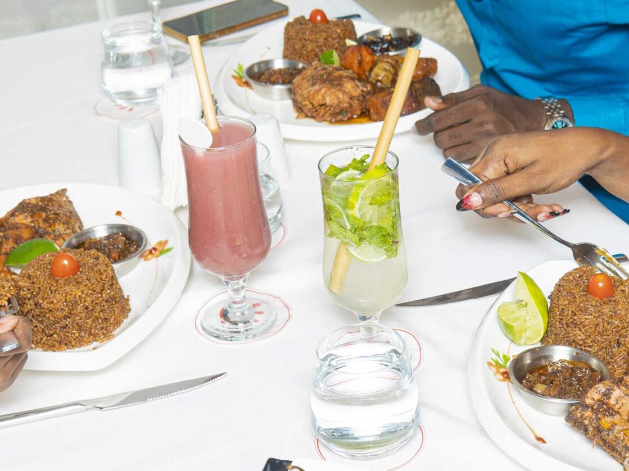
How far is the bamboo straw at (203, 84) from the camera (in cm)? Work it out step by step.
Edges: (193, 35), (213, 133)
Physical size ≈ 12.4 cm
Size in pixels = √((213 − 193)² + (133 − 35)²) = 100 px
Focal length ≈ 910 px
Depth = focal length × physical size ÷ size in pixels = 910 × 12.4 ÷ 100 = 112.8 cm
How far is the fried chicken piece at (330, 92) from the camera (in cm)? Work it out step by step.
Edges: (291, 93), (370, 93)
Physical size ≈ 15.1 cm
Size in pixels = 370 − 291 = 79 px
Depth = focal length × physical size ÷ size in pixels = 910 × 15.1 ÷ 79 = 173.9 cm
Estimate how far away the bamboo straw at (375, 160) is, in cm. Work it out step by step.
Edges: (414, 49), (332, 293)
Physical size ≈ 30.2 cm
Size in pixels = √((414 − 332)² + (293 − 49)²) = 257 px
Depth = focal length × physical size ÷ size in pixels = 910 × 30.2 ÷ 257 = 106.9 cm
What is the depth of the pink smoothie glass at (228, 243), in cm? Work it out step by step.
Edges: (220, 118), (238, 341)
Physical size ≈ 28.3 cm
Size in pixels = √((238 − 220)² + (341 − 118)²) = 224 px
Depth = focal length × physical size ÷ size in pixels = 910 × 28.3 ÷ 224 = 115.0 cm
